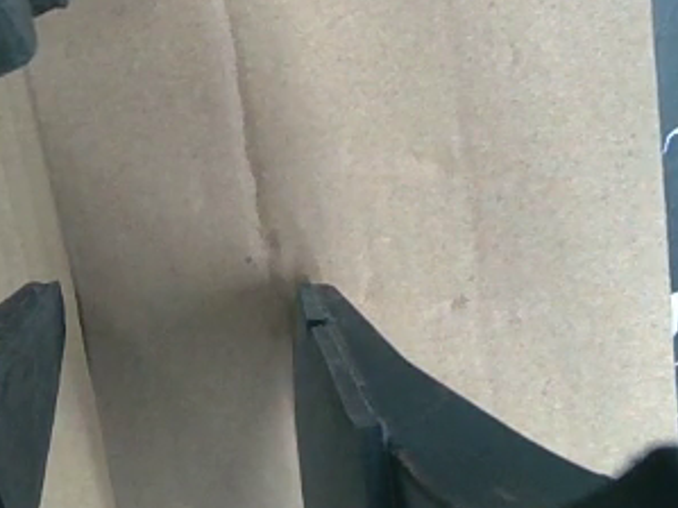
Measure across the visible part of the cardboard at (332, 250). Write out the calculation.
True size ≈ 8.9 cm
Edge pixels: (77, 292), (661, 197)
Apparent size = sqrt((661 - 77)^2 + (292 - 197)^2) = 592 px
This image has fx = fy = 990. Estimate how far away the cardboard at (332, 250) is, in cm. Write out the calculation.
Distance = focal length * true size / apparent size = 990 * 8.9 / 592 = 14.9 cm
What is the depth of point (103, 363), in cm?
14.9
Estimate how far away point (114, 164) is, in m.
0.142
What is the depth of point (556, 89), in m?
0.143
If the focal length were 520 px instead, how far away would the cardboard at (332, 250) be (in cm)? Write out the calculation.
Distance = focal length * true size / apparent size = 520 * 8.9 / 592 = 7.8 cm
